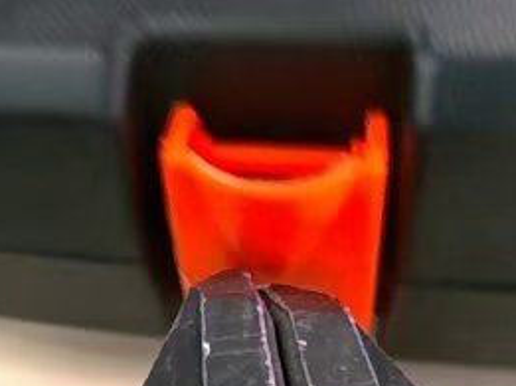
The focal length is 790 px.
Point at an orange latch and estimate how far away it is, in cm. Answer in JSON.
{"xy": [273, 202], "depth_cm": 8.6}
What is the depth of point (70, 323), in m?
0.138
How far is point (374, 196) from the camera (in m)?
0.096
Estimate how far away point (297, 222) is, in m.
0.091
